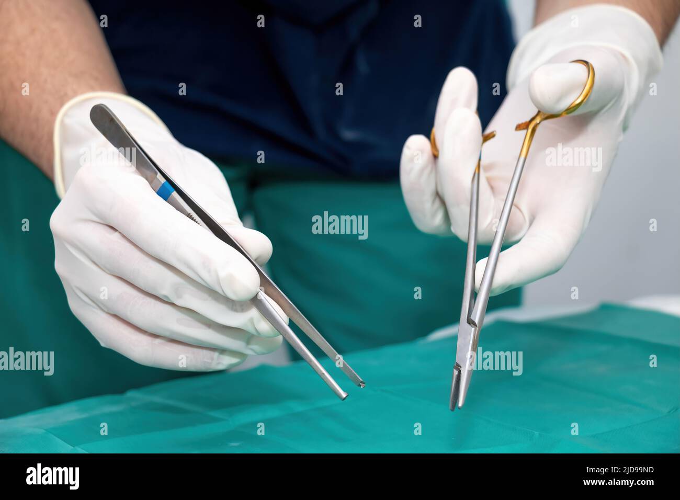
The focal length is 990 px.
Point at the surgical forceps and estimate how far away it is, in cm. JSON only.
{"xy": [482, 298], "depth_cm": 42.0}
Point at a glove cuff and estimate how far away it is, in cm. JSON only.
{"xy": [592, 34], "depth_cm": 52.9}
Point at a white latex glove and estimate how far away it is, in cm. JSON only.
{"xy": [547, 160], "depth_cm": 50.5}
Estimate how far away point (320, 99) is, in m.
0.616
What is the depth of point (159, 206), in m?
0.423
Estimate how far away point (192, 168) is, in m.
0.473
